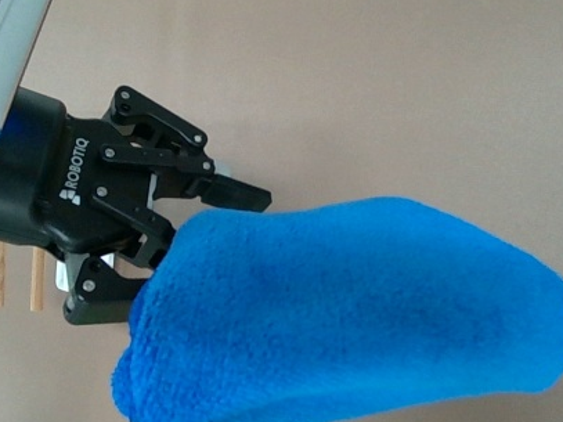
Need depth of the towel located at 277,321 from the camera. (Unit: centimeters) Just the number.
14.0
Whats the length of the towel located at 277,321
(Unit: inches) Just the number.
4.8
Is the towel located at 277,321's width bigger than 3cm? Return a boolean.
true
